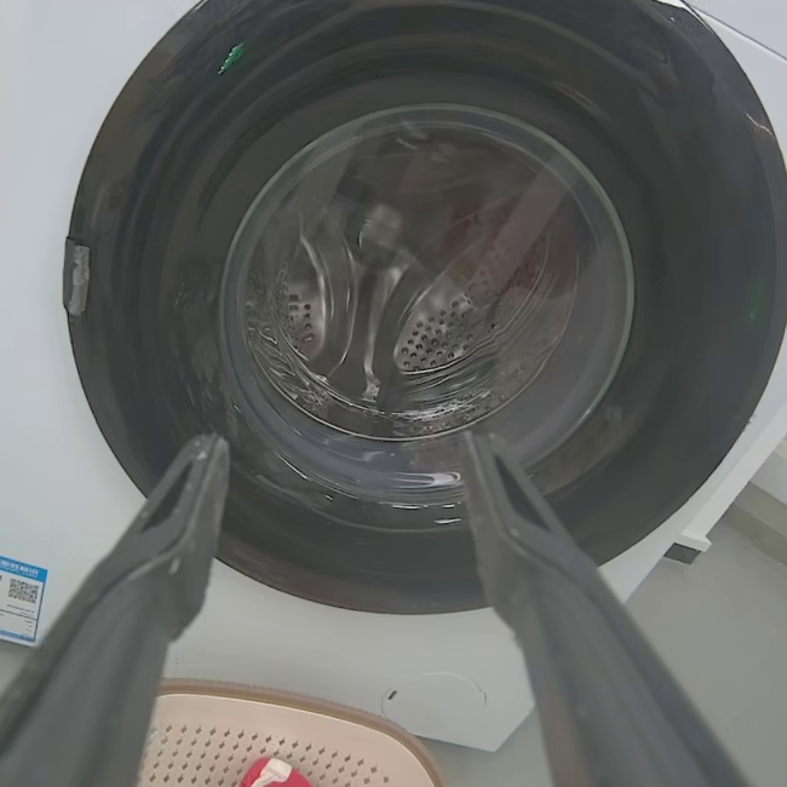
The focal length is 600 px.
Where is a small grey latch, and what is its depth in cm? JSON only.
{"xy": [76, 283], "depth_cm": 38.7}
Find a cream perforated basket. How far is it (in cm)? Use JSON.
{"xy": [222, 725], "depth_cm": 52.2}
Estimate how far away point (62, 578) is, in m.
0.553
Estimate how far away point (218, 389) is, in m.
0.471
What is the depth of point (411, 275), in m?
0.465
